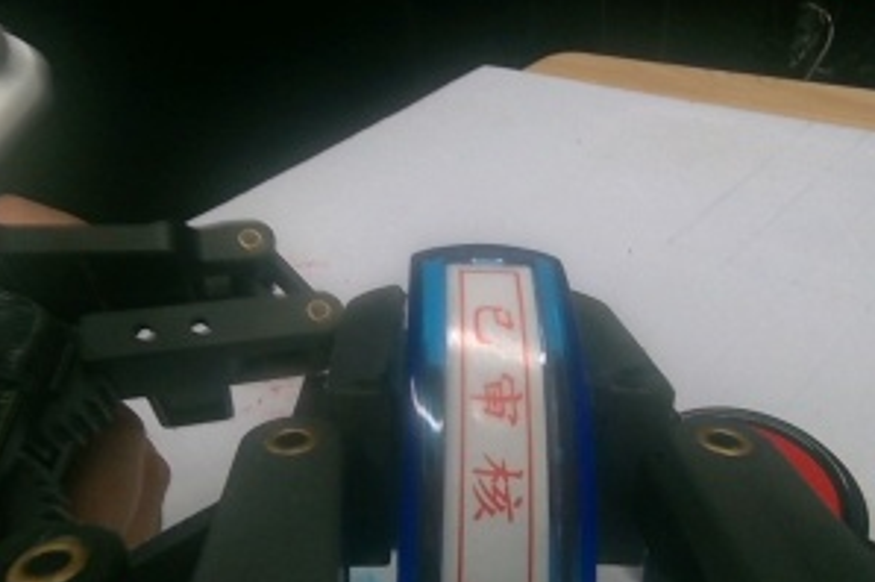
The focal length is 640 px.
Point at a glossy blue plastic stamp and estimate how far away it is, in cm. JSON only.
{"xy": [494, 542], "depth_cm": 7.4}
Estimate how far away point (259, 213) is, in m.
0.428
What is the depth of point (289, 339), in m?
0.127
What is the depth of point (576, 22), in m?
1.337
